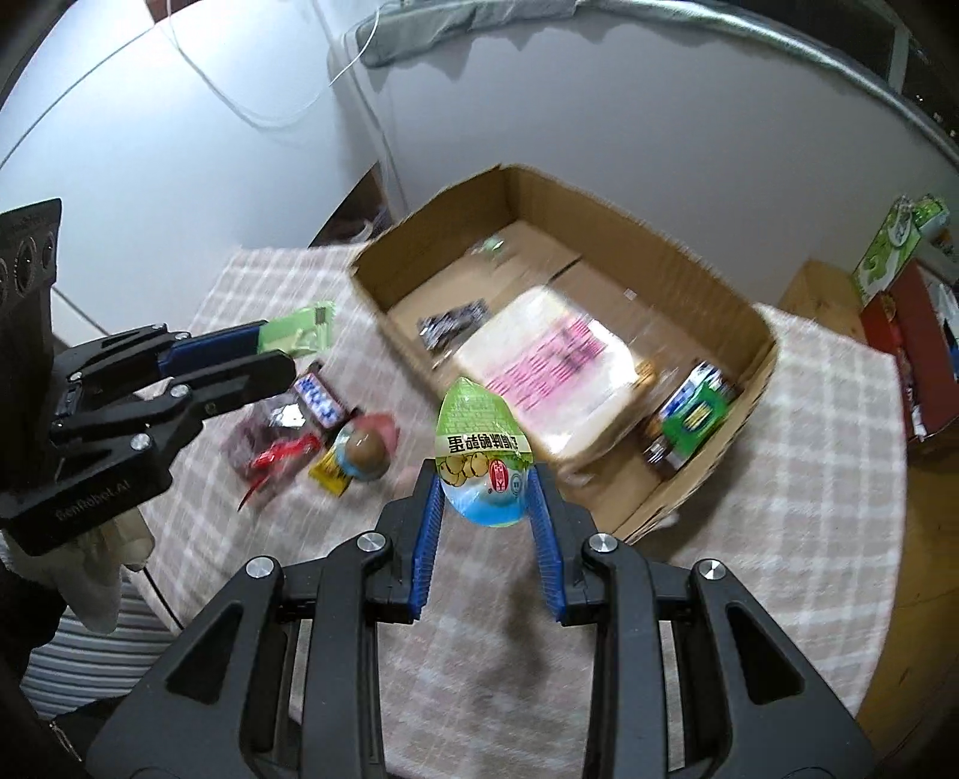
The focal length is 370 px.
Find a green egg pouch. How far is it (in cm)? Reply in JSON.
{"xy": [485, 465], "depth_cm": 10.9}
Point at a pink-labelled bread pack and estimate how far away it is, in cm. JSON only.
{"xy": [552, 373], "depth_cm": 20.2}
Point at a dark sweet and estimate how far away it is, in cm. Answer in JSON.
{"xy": [449, 323], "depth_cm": 26.2}
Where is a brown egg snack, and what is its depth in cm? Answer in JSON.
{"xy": [359, 453], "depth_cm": 22.9}
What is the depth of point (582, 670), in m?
0.16
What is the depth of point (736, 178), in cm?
46.8
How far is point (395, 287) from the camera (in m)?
0.29
